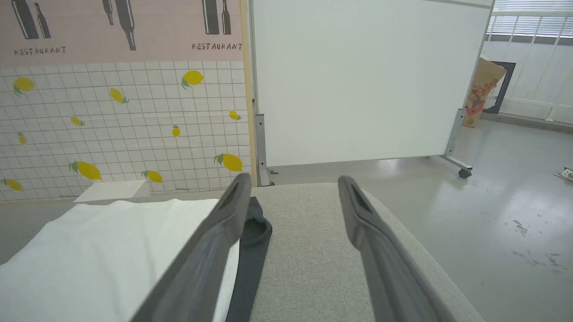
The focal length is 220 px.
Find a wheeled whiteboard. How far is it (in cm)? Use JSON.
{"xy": [365, 61], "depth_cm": 103.2}
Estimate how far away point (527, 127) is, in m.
2.02
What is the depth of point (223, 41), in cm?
77.3
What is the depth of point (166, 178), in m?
0.97
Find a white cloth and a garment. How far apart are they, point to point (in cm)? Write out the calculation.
White cloth: at (82, 275), depth ≈ 28.2 cm
Garment: at (255, 237), depth ≈ 32.3 cm
Offset in the image plane ≈ 23.3 cm
Depth offset = 32.3 - 28.2 = 4.1 cm
Total distance = √(offset in the image plane² + depth offset²) = √(23.3² + 4.1²) = 23.7 cm
